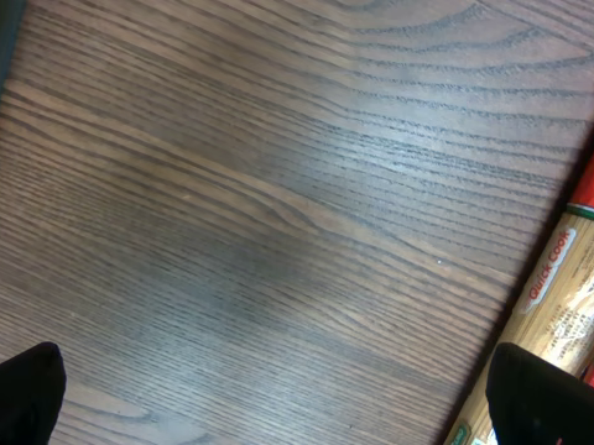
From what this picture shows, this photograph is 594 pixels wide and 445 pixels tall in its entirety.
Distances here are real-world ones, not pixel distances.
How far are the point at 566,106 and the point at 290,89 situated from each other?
0.469 feet

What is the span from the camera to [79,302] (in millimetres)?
230

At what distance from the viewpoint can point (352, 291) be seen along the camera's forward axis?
0.233m

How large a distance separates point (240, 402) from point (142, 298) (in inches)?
3.47

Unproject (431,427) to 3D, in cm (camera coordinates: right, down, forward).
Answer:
(8.2, 12.6, 25.1)

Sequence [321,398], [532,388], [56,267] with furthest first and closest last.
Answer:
[321,398] → [56,267] → [532,388]

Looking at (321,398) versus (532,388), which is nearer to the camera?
(532,388)

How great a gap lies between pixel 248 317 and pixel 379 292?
77 millimetres

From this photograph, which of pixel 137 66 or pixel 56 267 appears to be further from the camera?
pixel 56 267

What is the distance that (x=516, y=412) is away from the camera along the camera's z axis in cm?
8.0

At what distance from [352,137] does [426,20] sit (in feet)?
0.223

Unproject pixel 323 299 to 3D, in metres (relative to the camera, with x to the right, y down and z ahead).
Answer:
(0.015, 0.044, 0.233)

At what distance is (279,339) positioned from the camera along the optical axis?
23.8 cm

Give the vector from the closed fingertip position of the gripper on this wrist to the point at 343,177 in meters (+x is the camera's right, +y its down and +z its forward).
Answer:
(0.032, -0.058, 0.125)

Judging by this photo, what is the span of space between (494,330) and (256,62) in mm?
201

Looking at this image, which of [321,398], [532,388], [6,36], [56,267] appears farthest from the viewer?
[321,398]

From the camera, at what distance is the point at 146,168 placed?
0.216 meters

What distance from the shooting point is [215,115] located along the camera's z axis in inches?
8.33

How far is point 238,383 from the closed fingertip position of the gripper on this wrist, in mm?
164

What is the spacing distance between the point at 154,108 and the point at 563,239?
22.6 centimetres

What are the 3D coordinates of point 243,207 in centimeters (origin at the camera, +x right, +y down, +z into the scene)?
(-3.0, -0.9, 22.2)

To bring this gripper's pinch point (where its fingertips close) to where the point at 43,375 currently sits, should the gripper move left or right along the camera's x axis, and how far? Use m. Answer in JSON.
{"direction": "left", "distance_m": 0.048}

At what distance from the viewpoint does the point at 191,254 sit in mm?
226

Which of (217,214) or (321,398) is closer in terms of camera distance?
(217,214)

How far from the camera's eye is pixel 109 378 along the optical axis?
0.241m

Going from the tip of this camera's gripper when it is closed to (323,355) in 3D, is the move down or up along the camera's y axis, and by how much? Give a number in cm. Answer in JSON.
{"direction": "down", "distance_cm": 4.5}

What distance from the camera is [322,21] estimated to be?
0.204m
